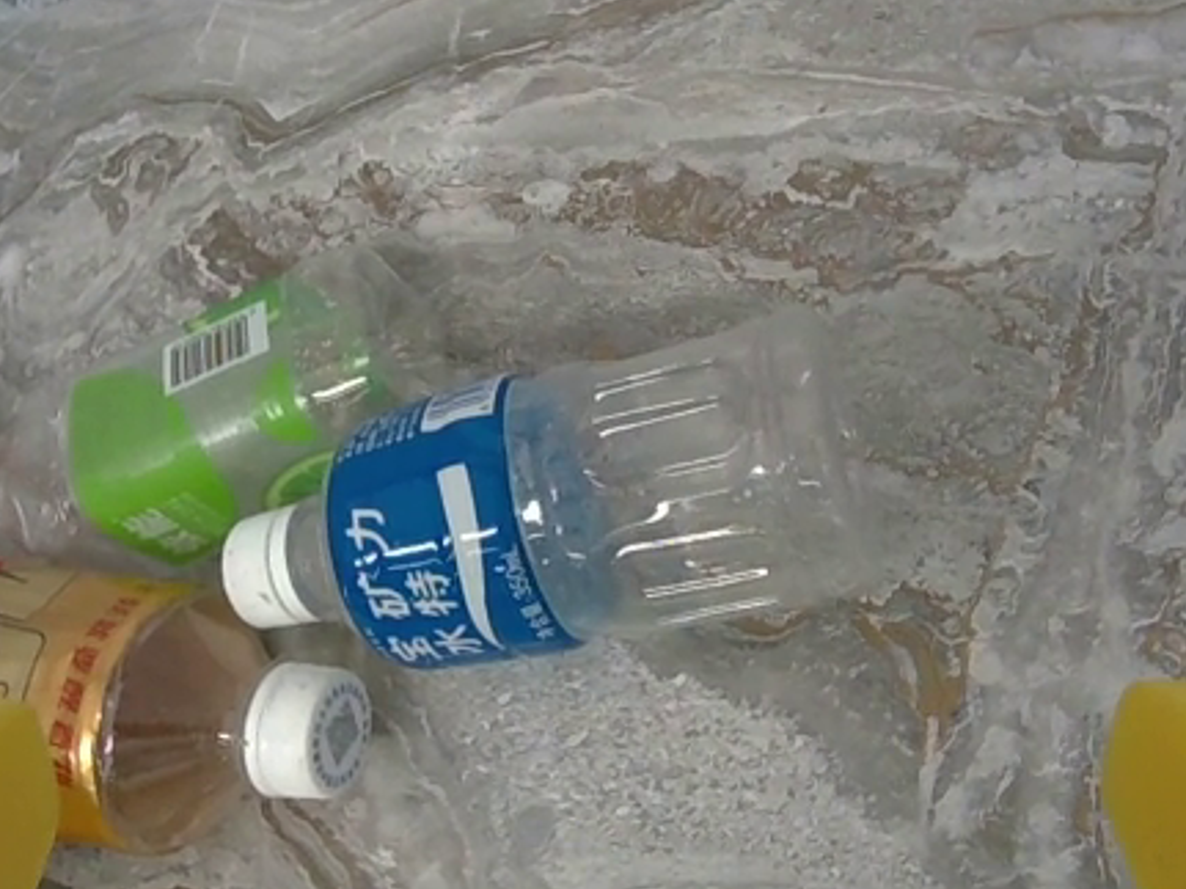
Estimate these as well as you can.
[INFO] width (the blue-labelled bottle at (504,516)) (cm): 6.2
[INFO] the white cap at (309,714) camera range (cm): 24.5
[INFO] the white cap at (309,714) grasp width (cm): 3.1
